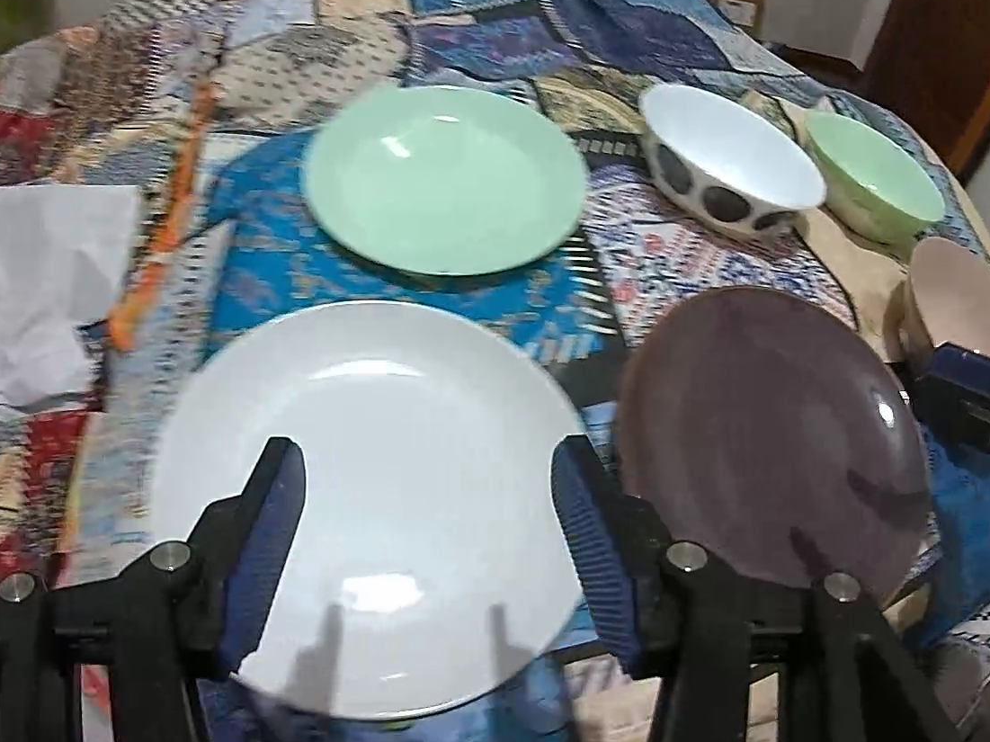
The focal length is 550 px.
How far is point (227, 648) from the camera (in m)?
0.064
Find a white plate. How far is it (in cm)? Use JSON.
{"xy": [427, 578], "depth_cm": 20.6}
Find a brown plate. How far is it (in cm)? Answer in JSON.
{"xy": [767, 433], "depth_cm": 22.7}
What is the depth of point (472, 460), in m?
0.239
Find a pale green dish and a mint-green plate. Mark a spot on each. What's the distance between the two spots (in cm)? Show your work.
Pale green dish: at (851, 160), depth ≈ 37.4 cm
Mint-green plate: at (432, 181), depth ≈ 35.3 cm
Offset across the image ≈ 37.6 cm
Depth offset = 37.4 - 35.3 = 2.1 cm
Distance = sqrt(offset across the image^2 + depth offset^2) = sqrt(37.6^2 + 2.1^2) = 37.7 cm
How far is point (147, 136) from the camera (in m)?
0.630
